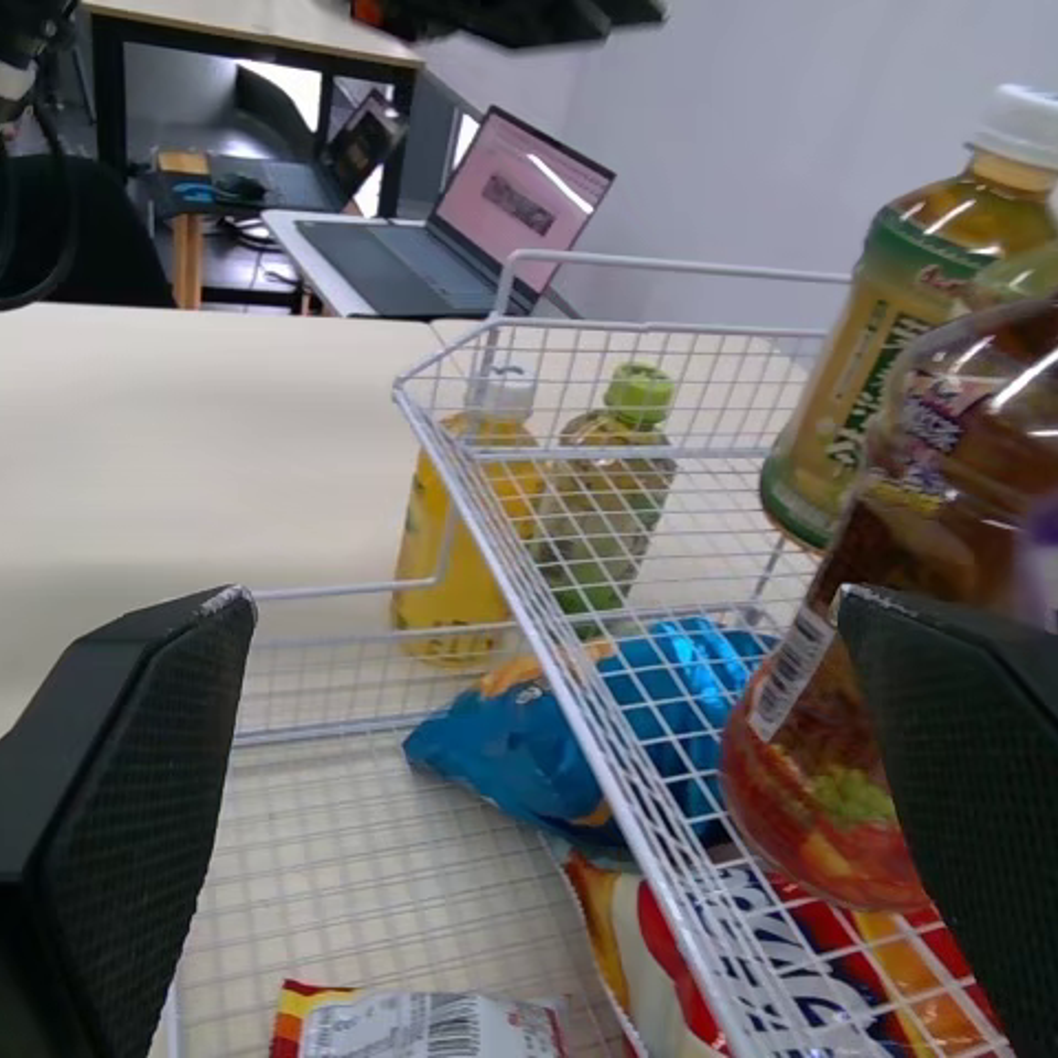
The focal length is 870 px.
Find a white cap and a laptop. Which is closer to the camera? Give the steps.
White cap: at (1032, 126), depth ≈ 22.6 cm
Laptop: at (521, 192), depth ≈ 122.2 cm
Comparison: 22.6 < 122.2
Closer to the camera: white cap
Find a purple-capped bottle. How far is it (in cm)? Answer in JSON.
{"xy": [1021, 490], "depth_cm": 13.6}
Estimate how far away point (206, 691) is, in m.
0.085
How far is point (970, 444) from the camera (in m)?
0.140
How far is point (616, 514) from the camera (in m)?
0.408
